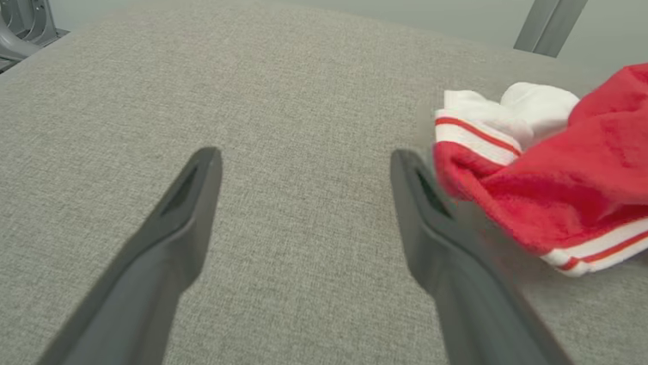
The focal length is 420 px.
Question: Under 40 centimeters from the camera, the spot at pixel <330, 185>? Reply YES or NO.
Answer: YES.

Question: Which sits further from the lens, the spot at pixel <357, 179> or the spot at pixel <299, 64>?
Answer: The spot at pixel <299, 64>.

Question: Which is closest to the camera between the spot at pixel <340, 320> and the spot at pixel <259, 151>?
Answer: The spot at pixel <340, 320>.

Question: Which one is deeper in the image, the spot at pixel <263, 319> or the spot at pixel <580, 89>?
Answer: The spot at pixel <580, 89>.

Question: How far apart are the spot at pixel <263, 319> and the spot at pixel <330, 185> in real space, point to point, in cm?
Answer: 8.4 centimeters.

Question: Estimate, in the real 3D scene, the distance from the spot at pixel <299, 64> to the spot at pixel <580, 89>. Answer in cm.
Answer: 24.4 centimeters.

